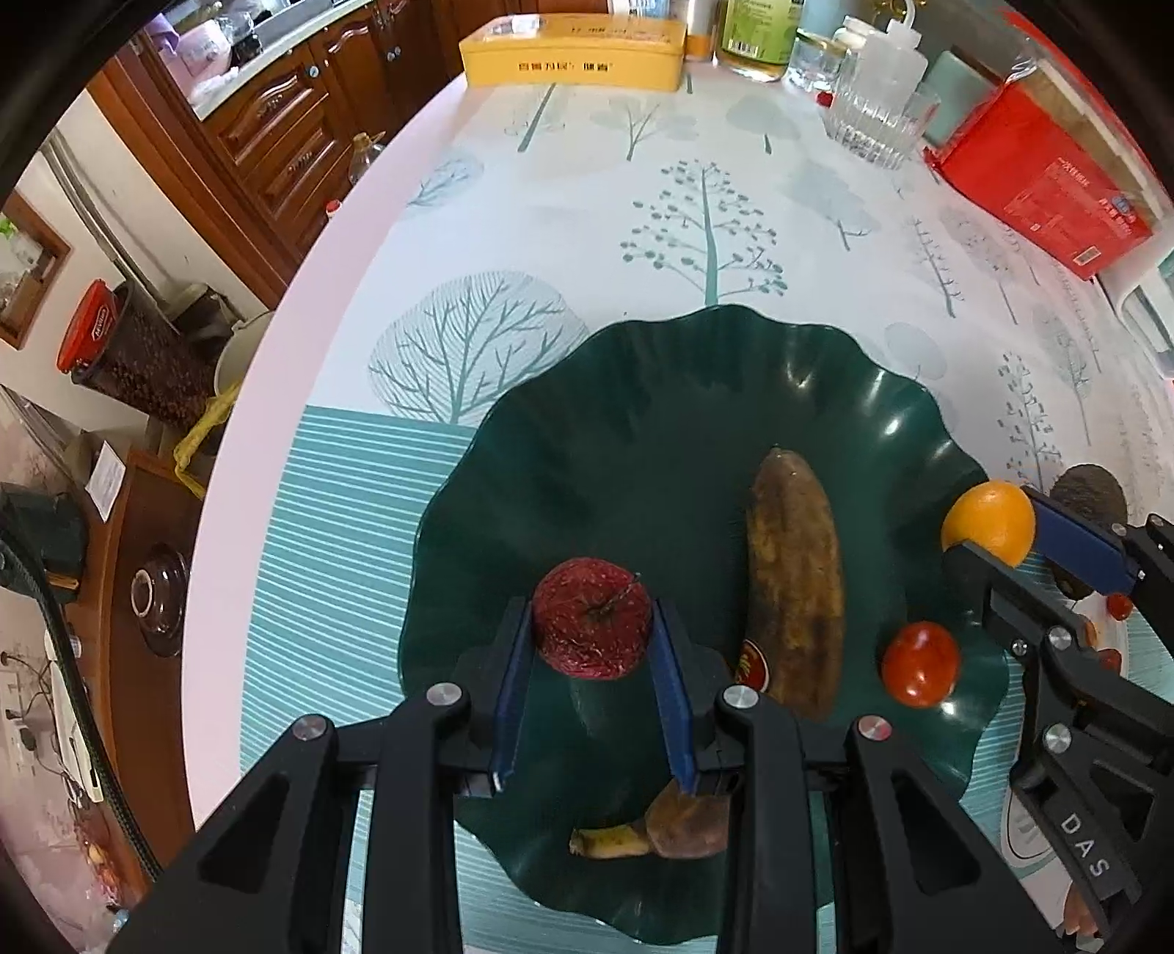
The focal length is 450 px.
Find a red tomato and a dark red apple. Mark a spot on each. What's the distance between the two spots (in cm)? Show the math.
Red tomato: at (923, 660), depth ≈ 12.0 cm
Dark red apple: at (593, 610), depth ≈ 10.6 cm
Gap across the image ≈ 12.3 cm
Depth gap = 12.0 − 10.6 = 1.4 cm
Straight-line distance = √(gap across the image² + depth gap²) = √(12.3² + 1.4²) = 12.4 cm
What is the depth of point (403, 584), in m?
0.161
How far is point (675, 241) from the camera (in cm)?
19.7
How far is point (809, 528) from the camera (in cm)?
12.5
